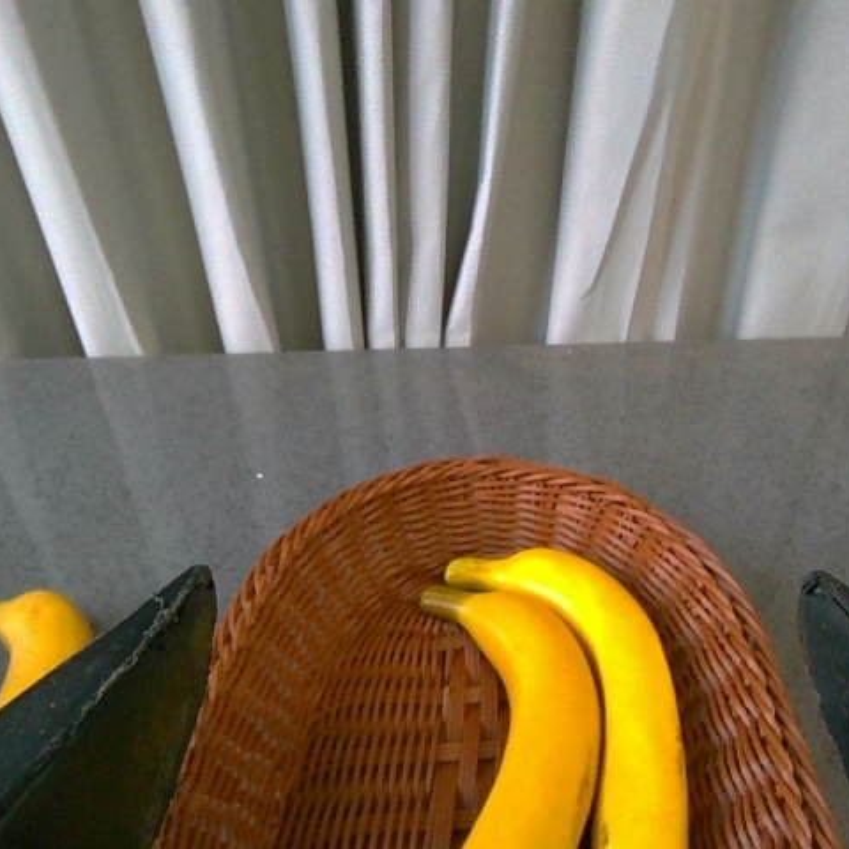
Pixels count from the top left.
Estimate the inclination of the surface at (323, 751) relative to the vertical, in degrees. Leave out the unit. 90
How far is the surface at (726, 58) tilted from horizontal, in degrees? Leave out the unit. 87
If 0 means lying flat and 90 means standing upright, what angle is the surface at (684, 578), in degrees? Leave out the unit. 61
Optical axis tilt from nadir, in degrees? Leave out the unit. 57
